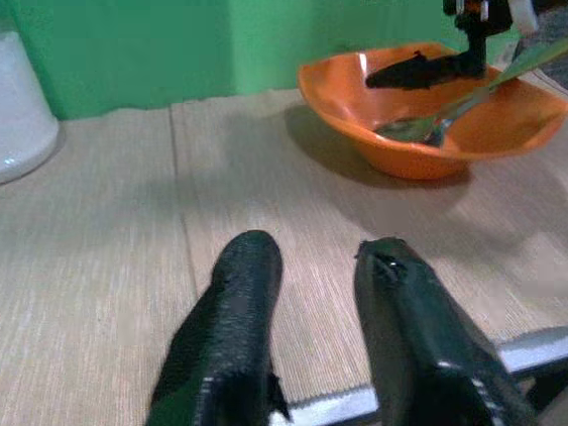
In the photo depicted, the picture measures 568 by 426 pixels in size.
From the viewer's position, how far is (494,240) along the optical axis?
274 millimetres

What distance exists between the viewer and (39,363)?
212 mm

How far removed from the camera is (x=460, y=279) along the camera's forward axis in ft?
0.818

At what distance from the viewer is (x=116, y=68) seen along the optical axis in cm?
39.5

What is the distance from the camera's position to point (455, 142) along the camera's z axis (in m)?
0.357

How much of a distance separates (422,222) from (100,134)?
0.299 m

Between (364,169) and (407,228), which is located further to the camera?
(364,169)

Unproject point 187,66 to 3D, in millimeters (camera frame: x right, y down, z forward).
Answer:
(-97, -146, 411)

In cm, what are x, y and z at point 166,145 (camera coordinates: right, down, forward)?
(-10.5, -6.0, 37.0)

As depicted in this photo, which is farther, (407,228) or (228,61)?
(228,61)

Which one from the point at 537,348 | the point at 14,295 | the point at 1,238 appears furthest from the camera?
the point at 1,238

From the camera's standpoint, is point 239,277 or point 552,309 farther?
point 552,309

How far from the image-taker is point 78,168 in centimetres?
34.7

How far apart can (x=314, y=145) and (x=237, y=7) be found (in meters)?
0.154

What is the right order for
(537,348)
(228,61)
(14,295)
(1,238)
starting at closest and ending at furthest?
1. (537,348)
2. (14,295)
3. (1,238)
4. (228,61)

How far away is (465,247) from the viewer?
0.884ft

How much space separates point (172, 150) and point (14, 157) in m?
0.123

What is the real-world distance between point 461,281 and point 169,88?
32.9cm

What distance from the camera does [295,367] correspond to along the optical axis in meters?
0.209

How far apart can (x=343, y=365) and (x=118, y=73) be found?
34.3 centimetres

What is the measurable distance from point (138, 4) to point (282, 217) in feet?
0.785

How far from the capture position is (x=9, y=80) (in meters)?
0.313

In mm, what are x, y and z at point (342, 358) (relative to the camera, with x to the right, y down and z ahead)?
(30, 75, 212)
